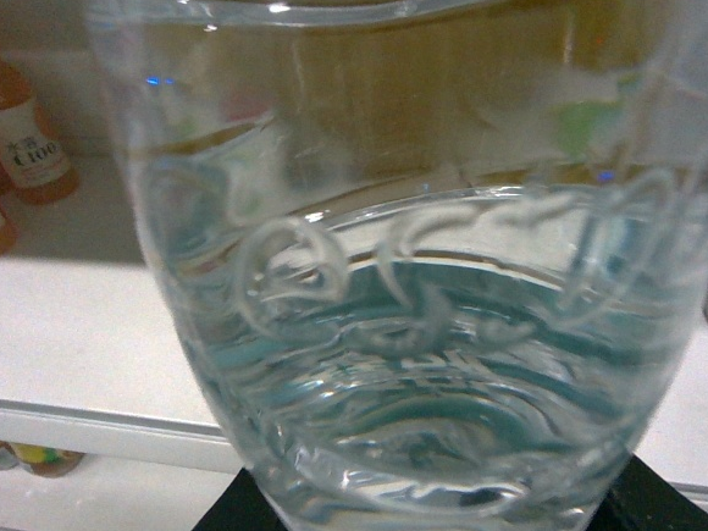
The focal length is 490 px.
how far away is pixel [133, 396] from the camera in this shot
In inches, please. 13.0 in.
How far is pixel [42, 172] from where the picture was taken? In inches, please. 20.5 in.
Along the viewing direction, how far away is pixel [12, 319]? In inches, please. 15.8 in.
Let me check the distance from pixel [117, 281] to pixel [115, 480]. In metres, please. 0.315 m.
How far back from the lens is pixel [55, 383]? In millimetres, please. 346 mm.
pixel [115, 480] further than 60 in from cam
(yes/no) No.
